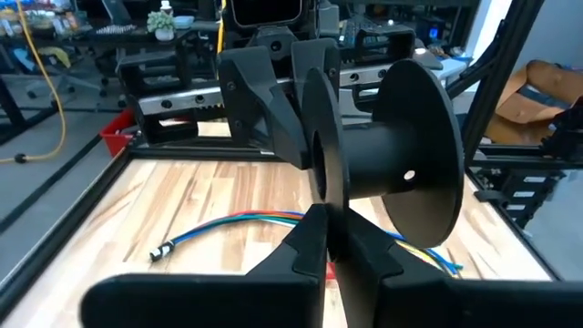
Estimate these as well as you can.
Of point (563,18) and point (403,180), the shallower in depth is point (403,180).
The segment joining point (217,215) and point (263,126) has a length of 14.7 in.
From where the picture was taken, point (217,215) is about 20.2 in away.
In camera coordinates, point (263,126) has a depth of 6.9 in.
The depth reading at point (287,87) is 7.3 in.
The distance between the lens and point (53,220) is 62.4 in.
